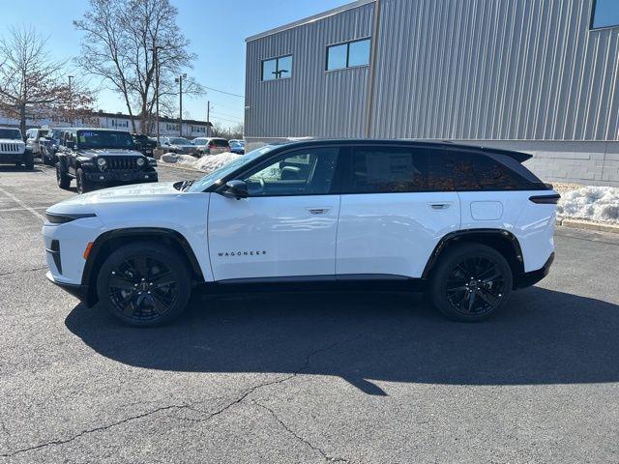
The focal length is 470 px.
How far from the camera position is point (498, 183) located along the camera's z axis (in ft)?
14.9

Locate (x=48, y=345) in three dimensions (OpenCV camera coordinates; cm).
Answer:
(-211, 92, 382)

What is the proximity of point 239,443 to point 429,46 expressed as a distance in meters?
17.2

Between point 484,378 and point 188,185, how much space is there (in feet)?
10.7

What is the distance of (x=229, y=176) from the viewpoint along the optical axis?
13.9 feet

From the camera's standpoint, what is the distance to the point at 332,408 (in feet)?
10.0

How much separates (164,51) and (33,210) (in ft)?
96.5

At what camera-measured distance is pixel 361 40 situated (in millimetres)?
19844

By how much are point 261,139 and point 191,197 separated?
22.7m

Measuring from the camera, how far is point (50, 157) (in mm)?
22109

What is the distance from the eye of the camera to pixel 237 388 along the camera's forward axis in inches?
129

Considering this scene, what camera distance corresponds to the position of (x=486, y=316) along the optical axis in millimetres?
4594

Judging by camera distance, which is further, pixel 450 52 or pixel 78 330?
pixel 450 52

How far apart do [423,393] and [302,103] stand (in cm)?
2123

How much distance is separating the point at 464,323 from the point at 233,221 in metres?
2.42

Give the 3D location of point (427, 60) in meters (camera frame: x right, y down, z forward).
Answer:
(4.34, -6.29, 17.31)

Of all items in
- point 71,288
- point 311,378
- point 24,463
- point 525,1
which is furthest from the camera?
point 525,1

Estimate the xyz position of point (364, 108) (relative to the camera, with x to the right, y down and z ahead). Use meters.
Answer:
(2.29, -5.18, 19.83)

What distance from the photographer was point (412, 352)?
3896mm

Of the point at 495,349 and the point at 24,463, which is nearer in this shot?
the point at 24,463

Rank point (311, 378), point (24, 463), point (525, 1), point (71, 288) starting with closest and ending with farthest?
point (24, 463) → point (311, 378) → point (71, 288) → point (525, 1)

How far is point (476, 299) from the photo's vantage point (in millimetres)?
4578

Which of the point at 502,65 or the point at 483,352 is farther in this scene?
the point at 502,65
